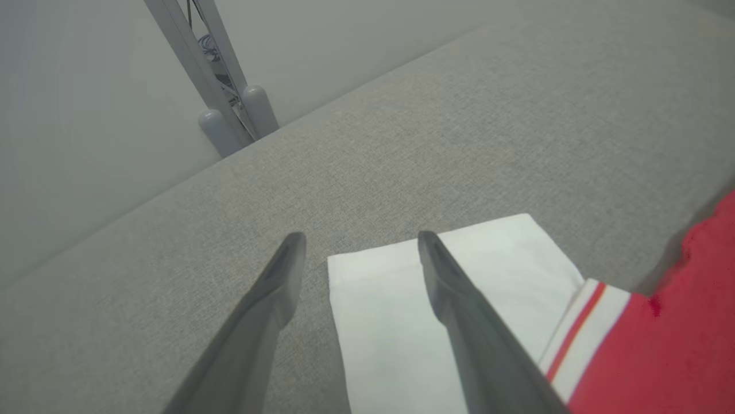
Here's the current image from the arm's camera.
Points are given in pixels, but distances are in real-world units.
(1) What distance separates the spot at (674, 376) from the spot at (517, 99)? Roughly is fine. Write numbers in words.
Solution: Twenty-one centimetres.
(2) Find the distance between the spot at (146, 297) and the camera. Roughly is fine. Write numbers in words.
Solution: Fifteen centimetres.
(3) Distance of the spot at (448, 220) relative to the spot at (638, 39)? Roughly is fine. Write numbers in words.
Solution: Thirty-five centimetres.
